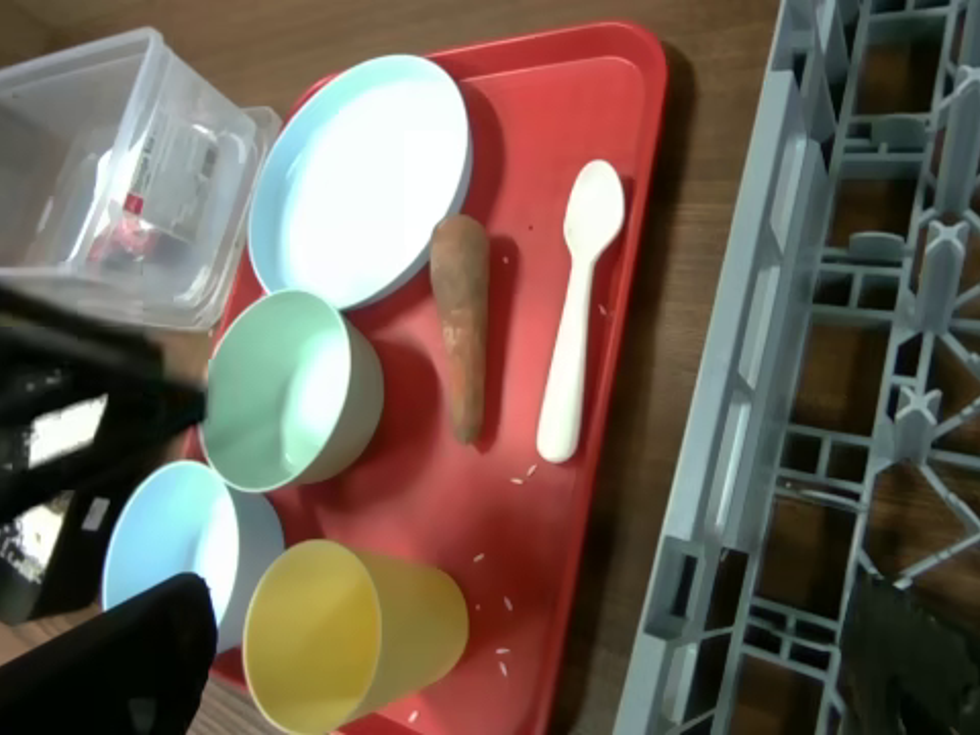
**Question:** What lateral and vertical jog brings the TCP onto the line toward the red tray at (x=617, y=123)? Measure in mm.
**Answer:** Right by 47 mm, then up by 41 mm

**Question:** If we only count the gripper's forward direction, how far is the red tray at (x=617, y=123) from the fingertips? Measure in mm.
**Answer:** About 321 mm

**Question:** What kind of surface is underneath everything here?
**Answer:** A brown wooden surface

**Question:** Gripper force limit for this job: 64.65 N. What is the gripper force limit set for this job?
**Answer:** 64.65 N

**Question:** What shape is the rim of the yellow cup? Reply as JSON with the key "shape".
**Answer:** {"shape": "round"}

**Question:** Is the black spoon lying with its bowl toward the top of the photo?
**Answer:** The spoon's bowl is toward the top, but the spoon is white, not black.

